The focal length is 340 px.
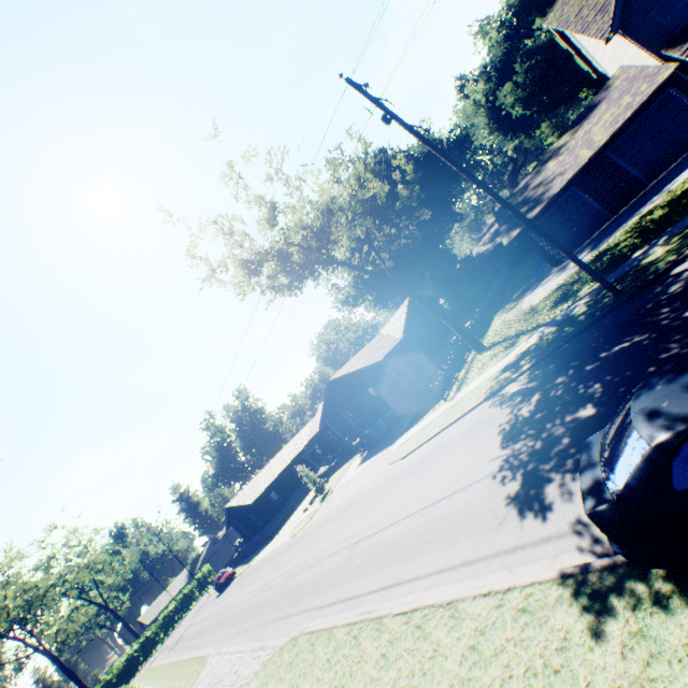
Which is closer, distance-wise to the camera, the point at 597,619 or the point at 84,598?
the point at 597,619

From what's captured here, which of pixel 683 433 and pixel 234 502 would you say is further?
pixel 234 502

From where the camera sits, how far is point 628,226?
16.3 meters

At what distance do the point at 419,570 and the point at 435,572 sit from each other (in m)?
0.79

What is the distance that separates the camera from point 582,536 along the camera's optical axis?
5.57m

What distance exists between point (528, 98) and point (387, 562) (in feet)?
185

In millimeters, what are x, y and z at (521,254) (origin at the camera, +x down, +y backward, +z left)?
(-11286, -43250, -22368)

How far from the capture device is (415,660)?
636 centimetres

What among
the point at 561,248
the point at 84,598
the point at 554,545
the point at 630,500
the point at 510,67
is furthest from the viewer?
the point at 84,598

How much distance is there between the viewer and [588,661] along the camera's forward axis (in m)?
4.05

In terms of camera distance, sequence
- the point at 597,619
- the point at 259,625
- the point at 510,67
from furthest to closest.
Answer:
1. the point at 510,67
2. the point at 259,625
3. the point at 597,619

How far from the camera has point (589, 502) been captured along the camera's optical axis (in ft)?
14.2

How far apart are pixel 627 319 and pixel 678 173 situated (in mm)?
12481

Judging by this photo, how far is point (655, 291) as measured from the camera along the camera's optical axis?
379 inches

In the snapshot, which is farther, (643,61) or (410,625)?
(643,61)

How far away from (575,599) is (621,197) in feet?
75.9

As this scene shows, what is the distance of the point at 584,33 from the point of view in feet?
61.8

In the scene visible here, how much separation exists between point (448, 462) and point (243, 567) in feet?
128

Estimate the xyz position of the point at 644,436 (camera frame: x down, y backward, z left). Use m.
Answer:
(1.03, -3.82, -3.34)

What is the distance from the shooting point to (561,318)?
1404cm

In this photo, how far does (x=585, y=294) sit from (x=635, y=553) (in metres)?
12.7

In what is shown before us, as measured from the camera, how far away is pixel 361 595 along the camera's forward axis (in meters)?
10.4

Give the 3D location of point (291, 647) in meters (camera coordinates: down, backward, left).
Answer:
(10.09, -11.43, 1.73)
